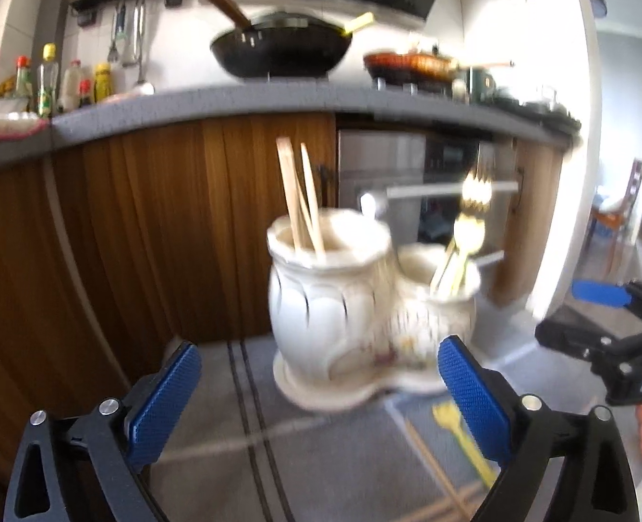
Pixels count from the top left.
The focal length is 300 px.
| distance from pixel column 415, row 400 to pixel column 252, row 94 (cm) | 42.0 |
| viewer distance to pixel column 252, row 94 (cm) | 35.7 |
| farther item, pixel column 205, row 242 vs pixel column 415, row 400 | pixel column 205, row 242 |
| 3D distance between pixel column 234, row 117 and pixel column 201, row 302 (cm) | 31.0 |
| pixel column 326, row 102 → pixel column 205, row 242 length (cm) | 28.9 |
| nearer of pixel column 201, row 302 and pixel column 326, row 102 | pixel column 326, row 102 |
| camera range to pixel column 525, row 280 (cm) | 101.6 |
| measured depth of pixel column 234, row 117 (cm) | 38.5 |
